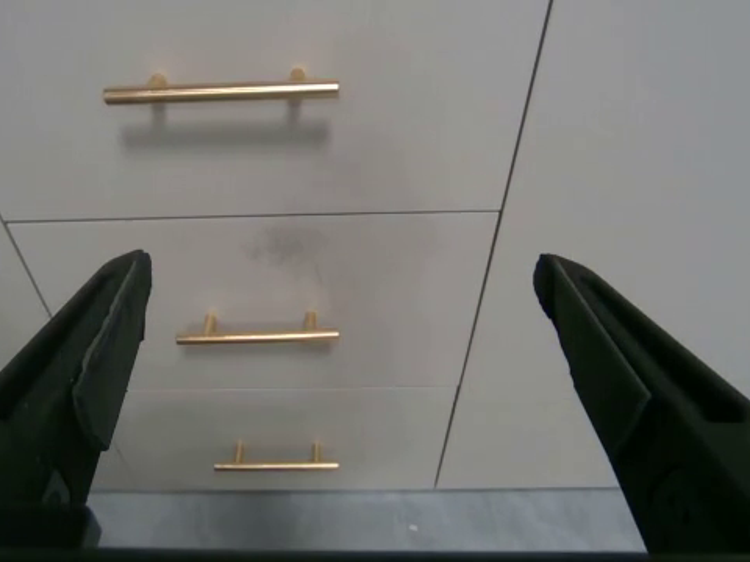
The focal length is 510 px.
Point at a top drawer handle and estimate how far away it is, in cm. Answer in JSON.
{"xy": [299, 88], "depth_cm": 33.2}
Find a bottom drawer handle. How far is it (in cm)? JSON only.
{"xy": [288, 465], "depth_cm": 65.8}
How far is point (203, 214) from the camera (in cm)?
42.4
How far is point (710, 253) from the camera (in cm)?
46.9
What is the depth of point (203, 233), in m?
0.436
